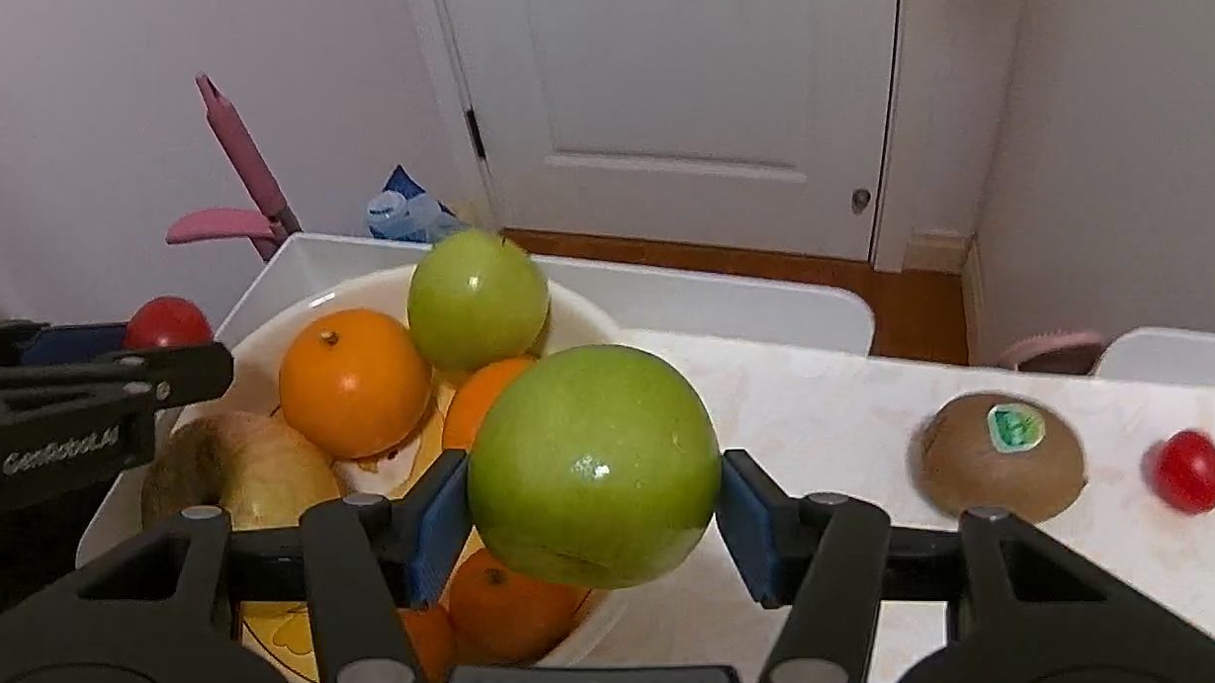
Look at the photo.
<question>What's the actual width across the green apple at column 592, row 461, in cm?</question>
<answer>About 4.2 cm.</answer>
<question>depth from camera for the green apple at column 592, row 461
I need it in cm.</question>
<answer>About 11.0 cm.</answer>
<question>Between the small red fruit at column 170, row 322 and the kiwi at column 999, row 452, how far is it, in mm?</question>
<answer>About 264 mm.</answer>
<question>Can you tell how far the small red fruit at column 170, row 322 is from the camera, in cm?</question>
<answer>About 19.6 cm.</answer>
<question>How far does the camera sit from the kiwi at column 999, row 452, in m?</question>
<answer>About 0.211 m.</answer>
